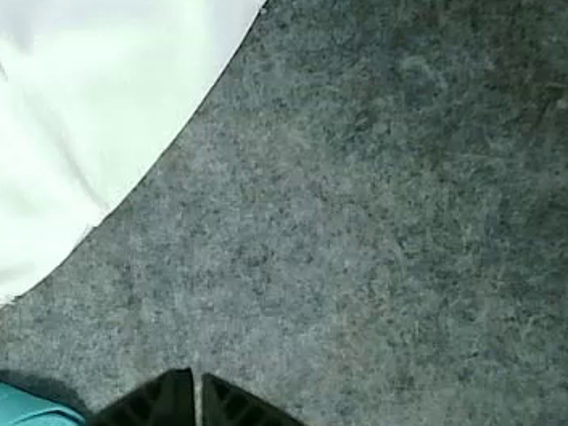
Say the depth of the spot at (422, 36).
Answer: 8.2 inches.
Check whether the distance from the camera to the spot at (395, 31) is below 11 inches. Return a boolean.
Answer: True
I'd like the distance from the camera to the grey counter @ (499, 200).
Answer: 8.8 inches.
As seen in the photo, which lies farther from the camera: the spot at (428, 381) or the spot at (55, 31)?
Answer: The spot at (428, 381).
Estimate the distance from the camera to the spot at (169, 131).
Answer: 8.4 inches.
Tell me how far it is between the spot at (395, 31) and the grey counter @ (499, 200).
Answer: 2.3 inches.
